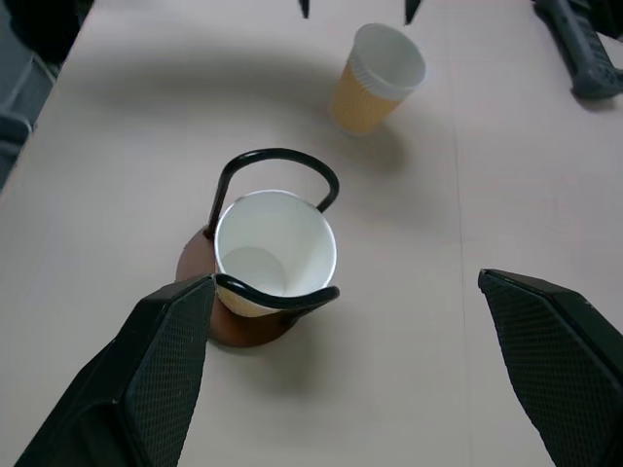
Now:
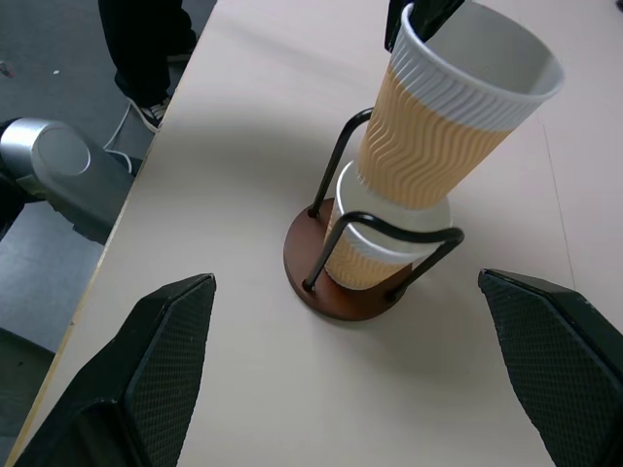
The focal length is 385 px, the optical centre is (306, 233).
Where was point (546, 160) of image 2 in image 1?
[450, 170]
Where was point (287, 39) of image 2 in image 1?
[194, 27]
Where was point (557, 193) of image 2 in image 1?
[456, 205]
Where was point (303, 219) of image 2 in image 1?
[198, 240]
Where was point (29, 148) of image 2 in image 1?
out of view
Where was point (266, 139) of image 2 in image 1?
[162, 149]
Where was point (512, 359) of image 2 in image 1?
on the gripper
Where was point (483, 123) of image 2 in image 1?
moved
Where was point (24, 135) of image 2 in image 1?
out of view
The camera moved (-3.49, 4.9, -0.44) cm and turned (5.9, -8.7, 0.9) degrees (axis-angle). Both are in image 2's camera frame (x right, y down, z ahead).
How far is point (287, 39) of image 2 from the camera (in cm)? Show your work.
Same point in image 1: (194, 27)
Lens distortion: small
With the camera's turn undone = (194, 27) rotated by (-5.9, 8.7, -0.9) degrees = (256, 82)
Shift in y = 82 - 39 = 43 px
Pixels from centre = 82 - 233 = -151 px
Depth = (focal length * move down - pixels from centre * move ahead) / shift = (385 * 4.9 - (-151) * (-0.44)) / 43 = (1886.5 - 66.44) / 43 = 1820.06 / 43 = 42.3 cm
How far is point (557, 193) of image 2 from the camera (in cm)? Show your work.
Same point in image 1: (456, 205)
Lens distortion: small
With the camera's turn undone = (456, 205) rotated by (-5.9, 8.7, -0.9) degrees = (527, 241)
Shift in y = 241 - 193 = 48 px
Pixels from centre = 241 - 233 = 8 px
Depth = (focal length * move down - pixels from centre * move ahead) / shift = (385 * 4.9 - 8 * (-0.44)) / 48 = (1886.5 - (-3.52)) / 48 = 1890.02 / 48 = 39.4 cm
